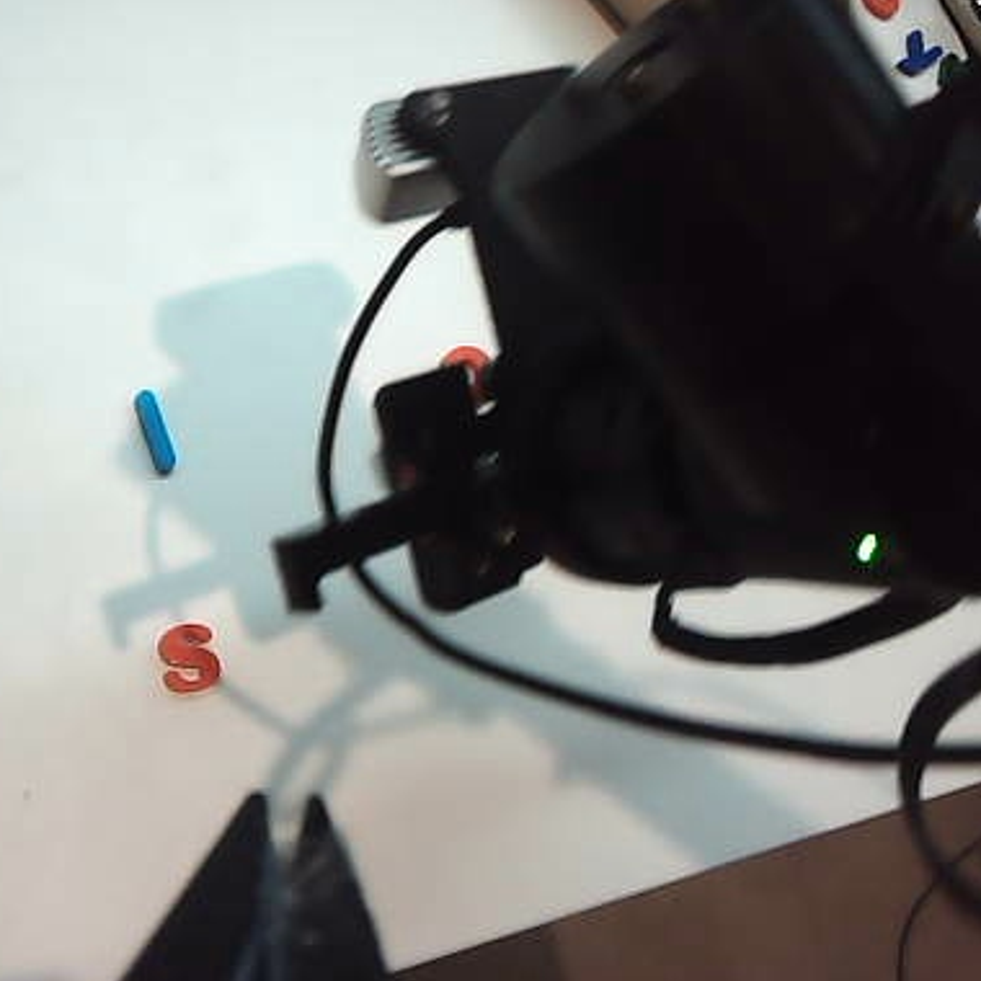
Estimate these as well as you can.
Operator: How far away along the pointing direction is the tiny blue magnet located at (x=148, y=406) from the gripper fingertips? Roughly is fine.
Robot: Estimated 31 cm.
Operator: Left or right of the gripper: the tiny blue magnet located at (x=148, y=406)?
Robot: Left.
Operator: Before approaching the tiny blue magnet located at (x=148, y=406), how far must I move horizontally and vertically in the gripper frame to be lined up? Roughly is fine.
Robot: The gripper should go 9 cm to the left and 15 cm down.
